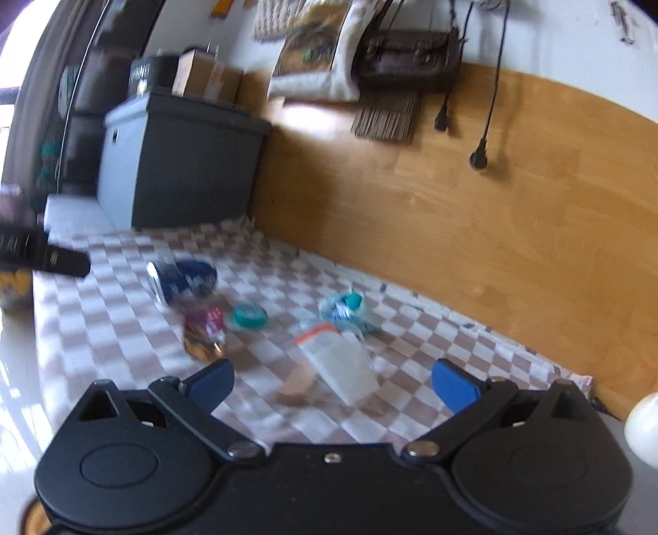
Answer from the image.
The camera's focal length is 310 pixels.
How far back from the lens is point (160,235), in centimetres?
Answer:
roughly 63.1 centimetres
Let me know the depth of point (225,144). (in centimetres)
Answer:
roughly 70.0 centimetres
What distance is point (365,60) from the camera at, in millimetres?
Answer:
roughly 492 millimetres
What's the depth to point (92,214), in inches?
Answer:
roughly 28.8 inches
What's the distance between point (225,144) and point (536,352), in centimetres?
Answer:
roughly 85.4 centimetres
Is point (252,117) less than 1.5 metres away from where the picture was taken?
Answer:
yes
